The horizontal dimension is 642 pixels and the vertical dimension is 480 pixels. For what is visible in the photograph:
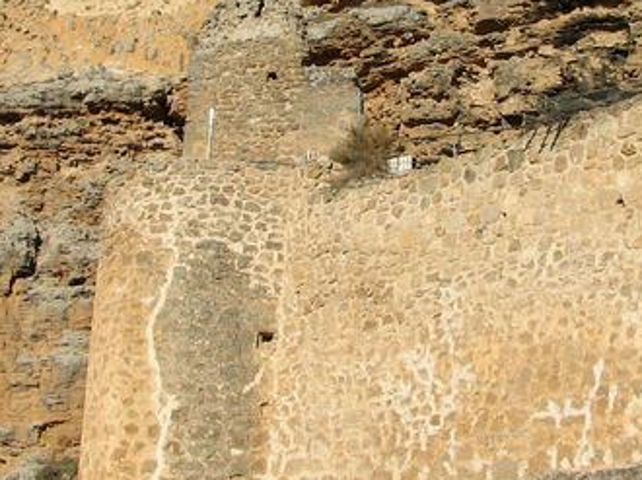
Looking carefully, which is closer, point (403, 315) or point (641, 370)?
point (641, 370)

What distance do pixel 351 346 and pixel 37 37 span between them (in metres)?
9.65

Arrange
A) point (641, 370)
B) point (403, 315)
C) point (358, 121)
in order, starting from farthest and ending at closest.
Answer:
1. point (358, 121)
2. point (403, 315)
3. point (641, 370)

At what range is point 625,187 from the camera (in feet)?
41.0

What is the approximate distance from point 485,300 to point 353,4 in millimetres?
6023

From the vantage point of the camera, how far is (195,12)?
21.5 m

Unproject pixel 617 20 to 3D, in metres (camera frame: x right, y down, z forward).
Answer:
(3.20, -2.36, 16.34)

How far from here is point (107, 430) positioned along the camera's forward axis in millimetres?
14812

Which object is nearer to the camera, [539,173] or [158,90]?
[539,173]

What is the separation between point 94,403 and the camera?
1514 cm

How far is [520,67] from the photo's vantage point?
1682 centimetres

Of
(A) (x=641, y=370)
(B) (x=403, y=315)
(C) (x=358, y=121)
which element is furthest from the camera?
(C) (x=358, y=121)

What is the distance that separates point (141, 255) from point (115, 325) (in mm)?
736

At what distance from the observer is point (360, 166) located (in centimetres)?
1632

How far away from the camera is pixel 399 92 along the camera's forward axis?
17477mm

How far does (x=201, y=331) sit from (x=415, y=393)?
2.40 m

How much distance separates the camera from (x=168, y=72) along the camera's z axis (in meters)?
20.8

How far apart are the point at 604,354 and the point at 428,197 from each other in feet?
9.29

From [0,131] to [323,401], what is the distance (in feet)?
25.7

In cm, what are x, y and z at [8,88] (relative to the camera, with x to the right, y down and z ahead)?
(-423, -206, 2088)

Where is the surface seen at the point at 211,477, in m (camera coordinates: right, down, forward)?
(-1.03, 2.21, 14.71)

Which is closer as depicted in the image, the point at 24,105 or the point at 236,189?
the point at 236,189

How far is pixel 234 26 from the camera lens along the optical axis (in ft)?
60.7
